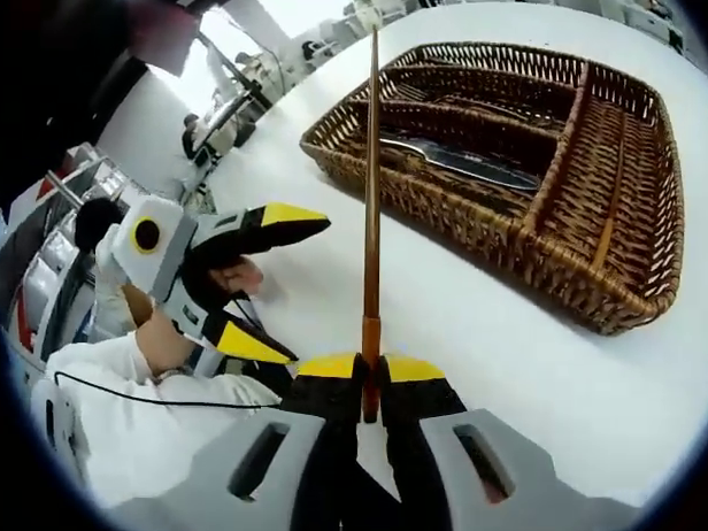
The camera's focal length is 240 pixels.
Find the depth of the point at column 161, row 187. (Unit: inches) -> Approximately 100.9 inches.
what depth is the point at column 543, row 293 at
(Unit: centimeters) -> Approximately 12.4 centimeters.
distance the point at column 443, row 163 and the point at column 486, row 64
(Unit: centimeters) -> Approximately 20.2 centimeters.
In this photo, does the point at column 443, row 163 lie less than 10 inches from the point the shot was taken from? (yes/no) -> Yes.
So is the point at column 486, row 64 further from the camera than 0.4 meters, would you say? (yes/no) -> No.
